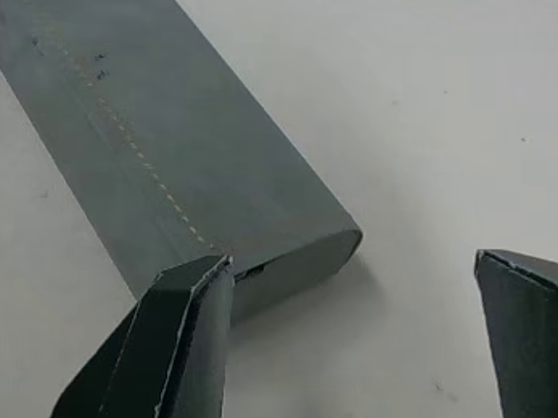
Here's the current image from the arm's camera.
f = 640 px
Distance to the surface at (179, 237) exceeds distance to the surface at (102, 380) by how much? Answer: 3.3 cm
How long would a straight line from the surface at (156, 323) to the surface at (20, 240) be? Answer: 6.4 cm
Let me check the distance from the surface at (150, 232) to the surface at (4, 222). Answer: 3.9 cm
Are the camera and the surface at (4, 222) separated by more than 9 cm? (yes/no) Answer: yes
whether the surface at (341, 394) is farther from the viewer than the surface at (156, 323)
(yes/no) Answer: yes
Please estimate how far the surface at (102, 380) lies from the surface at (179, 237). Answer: 3.6 cm
